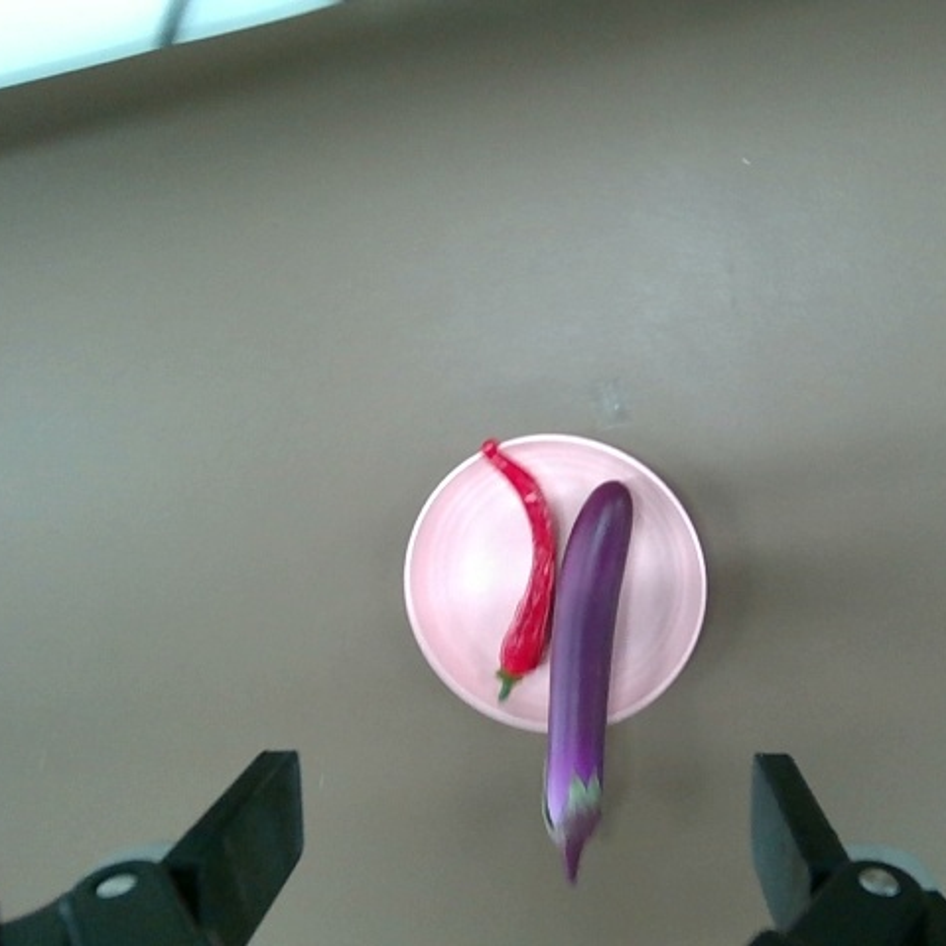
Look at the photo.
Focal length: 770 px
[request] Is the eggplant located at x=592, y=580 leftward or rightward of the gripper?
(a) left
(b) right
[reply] b
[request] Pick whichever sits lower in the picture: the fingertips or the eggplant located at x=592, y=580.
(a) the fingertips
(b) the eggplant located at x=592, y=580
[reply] a
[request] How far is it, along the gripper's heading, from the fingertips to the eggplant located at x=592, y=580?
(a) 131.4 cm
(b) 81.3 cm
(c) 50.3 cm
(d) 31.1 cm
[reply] d
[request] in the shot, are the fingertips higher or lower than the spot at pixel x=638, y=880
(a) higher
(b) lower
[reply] a
